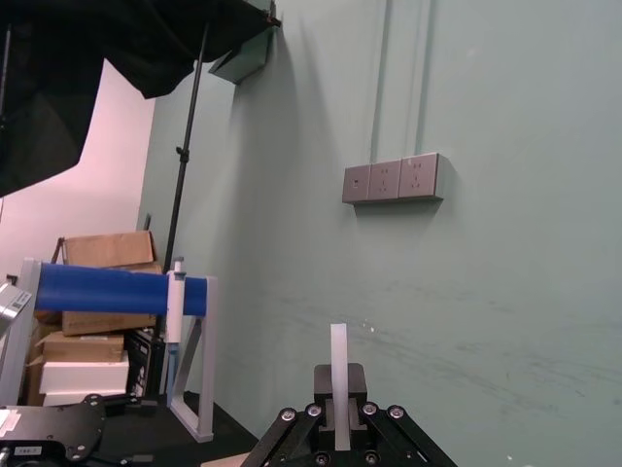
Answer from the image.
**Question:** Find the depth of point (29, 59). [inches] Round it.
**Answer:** 44 in

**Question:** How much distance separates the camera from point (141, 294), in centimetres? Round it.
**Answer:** 63 cm

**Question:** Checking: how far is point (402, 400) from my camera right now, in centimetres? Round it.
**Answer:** 78 cm

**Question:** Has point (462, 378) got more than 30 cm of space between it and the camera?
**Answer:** yes

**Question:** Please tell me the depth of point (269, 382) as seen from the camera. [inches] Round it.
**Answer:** 45 in

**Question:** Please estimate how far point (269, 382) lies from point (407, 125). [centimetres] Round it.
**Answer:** 82 cm

